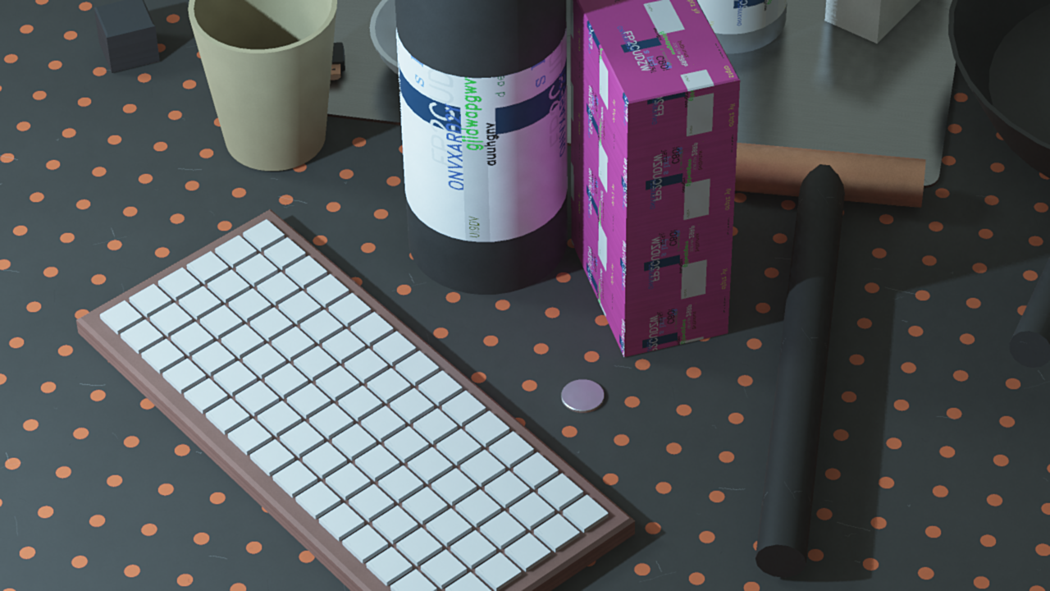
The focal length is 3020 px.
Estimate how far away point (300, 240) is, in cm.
165.0
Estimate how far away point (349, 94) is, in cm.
175.2
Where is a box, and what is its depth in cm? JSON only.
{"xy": [653, 167], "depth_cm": 151.2}
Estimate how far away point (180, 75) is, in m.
1.77
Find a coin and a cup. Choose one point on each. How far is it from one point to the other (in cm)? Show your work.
Coin: at (582, 396), depth ≈ 158.2 cm
Cup: at (267, 84), depth ≈ 164.9 cm
Difference in the image plane ≈ 23.9 cm
Depth difference = 164.9 − 158.2 = 6.7 cm
Distance = √(difference in the image plane² + depth difference²) = √(23.9² + 6.7²) = 24.8 cm
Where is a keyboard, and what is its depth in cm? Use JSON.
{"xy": [350, 423], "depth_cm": 155.1}
